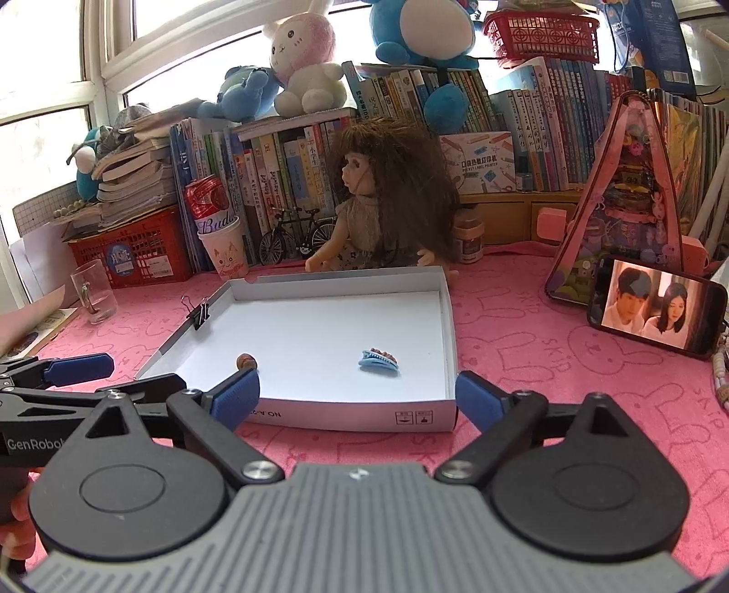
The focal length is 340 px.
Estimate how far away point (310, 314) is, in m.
0.414
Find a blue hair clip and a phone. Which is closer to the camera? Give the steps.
Blue hair clip: pixel (373, 357), depth ≈ 30.6 cm
Phone: pixel (636, 301), depth ≈ 26.6 cm
Depths: 26.6 < 30.6
Answer: phone
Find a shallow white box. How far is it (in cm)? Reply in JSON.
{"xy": [307, 328], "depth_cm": 38.7}
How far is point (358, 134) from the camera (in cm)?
39.4
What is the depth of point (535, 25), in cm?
37.9
